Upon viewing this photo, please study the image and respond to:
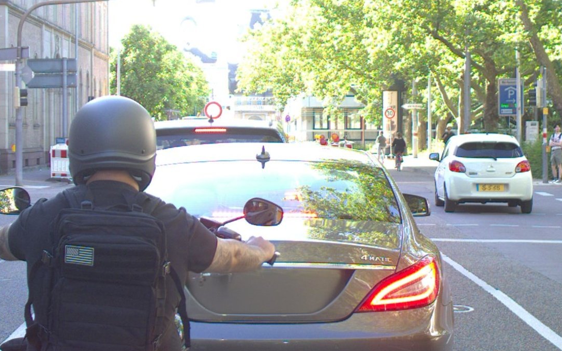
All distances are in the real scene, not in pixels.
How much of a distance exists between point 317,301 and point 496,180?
79.8 ft

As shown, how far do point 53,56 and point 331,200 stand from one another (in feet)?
187

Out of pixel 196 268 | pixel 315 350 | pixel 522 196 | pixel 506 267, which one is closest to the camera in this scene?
pixel 196 268

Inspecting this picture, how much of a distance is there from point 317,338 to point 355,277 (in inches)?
13.9

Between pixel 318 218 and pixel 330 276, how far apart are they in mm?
475

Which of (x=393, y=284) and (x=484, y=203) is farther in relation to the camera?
(x=484, y=203)

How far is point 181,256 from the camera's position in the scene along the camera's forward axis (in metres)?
4.99

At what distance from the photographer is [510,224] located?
93.9 feet

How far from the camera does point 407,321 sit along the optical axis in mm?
8008

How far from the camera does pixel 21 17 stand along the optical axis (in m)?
60.6

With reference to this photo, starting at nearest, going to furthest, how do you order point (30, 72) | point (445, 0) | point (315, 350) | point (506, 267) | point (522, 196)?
point (315, 350), point (506, 267), point (522, 196), point (30, 72), point (445, 0)

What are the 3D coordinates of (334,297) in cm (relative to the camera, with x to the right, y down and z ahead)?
(24, 55, 800)

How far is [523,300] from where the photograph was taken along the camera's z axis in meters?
15.9

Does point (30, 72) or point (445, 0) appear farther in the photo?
point (445, 0)

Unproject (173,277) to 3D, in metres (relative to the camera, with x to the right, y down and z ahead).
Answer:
(-0.29, 0.28, 4.86)

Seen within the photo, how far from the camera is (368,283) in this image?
8025mm

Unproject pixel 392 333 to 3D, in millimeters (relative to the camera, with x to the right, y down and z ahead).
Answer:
(499, 707, 7971)

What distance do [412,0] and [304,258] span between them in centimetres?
6290

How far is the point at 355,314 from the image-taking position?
26.3 ft

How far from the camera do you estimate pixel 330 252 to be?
317 inches

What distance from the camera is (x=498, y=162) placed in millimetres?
32089

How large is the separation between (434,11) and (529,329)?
59.6m
